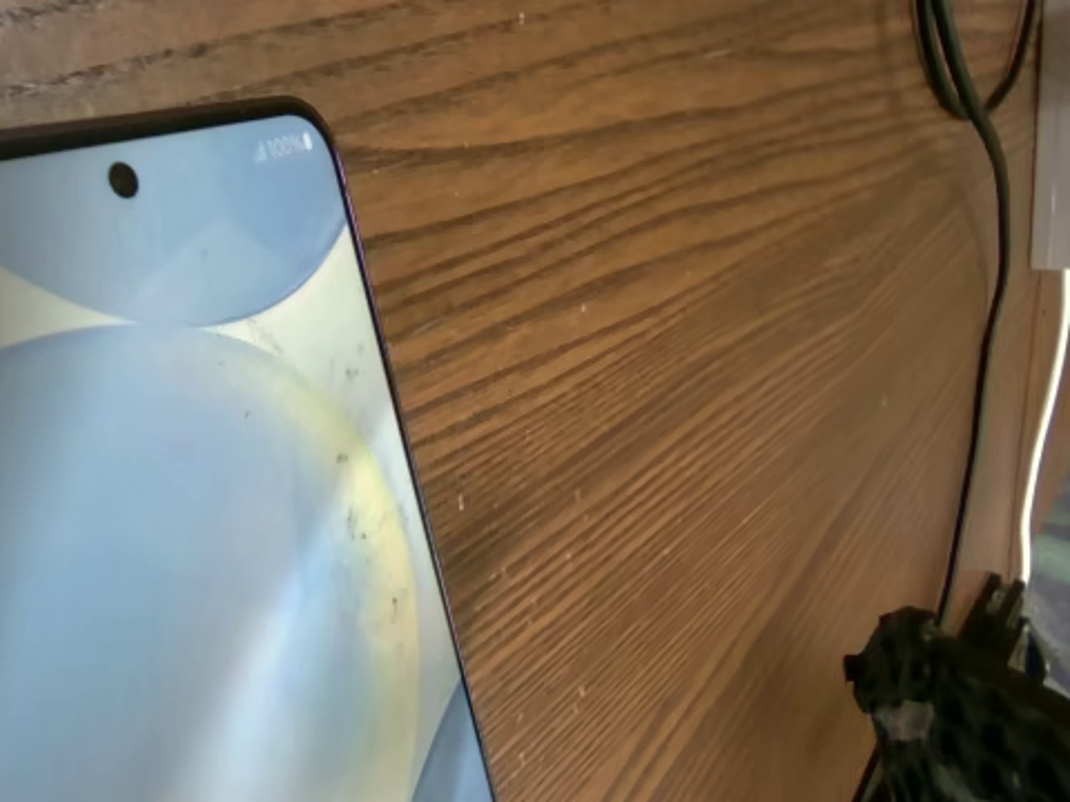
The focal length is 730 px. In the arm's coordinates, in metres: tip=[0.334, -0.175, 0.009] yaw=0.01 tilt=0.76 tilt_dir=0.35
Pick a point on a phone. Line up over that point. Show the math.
Phone: at (103, 600)
Where the gripper would land: (355, 586)
Gap right in the picture ≈ -0.038 m
Gap up in the picture ≈ 0.011 m
Picture right, in the arm's axes = (cos(yaw), sin(yaw)) = (cos(0.01), sin(0.01)) = (1.000, 0.010)
Picture up, in the arm's axes = (-sin(yaw), cos(yaw)) = (-0.010, 1.000)
Move = gap right × picture right + gap up × picture up = -0.038 × (1.000, 0.010) + 0.011 × (-0.010, 1.000) = (-0.038, 0.011) m
New position = tip + move = (0.334, -0.175) + (-0.038, 0.011) = (0.296, -0.164) m
Distance to move = √((-0.038)² + 0.011²) = 0.040 m
Lined up before the move (within 0.02 m)? 0.040 ≥ 0.02, so no
